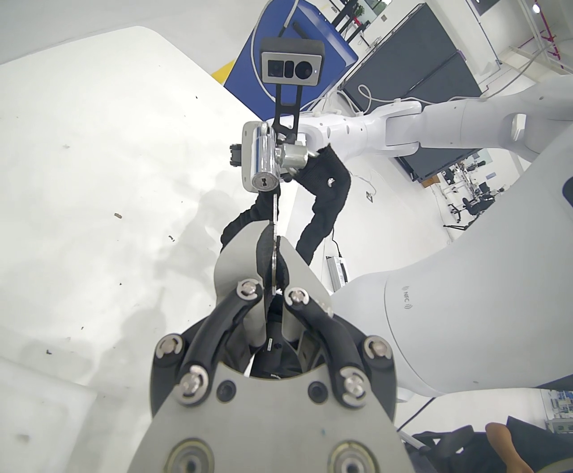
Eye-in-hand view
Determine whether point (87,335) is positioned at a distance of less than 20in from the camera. yes
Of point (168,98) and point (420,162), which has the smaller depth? The nearer one is point (168,98).
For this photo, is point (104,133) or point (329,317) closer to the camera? Should be point (329,317).
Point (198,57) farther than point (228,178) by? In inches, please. My estimate is 47.7in.
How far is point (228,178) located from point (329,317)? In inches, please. That's roughly 17.7in.
